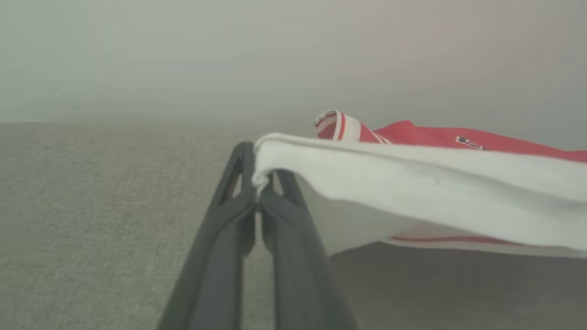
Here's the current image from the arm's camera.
**What's the depth to the spot at x=388, y=100?**
about 47.5 cm

**What's the depth to the spot at x=376, y=69?**
about 44.6 cm

**What's the depth to the spot at x=16, y=174?**
about 26.2 cm

**What's the depth to the spot at x=56, y=173?**
about 26.8 cm

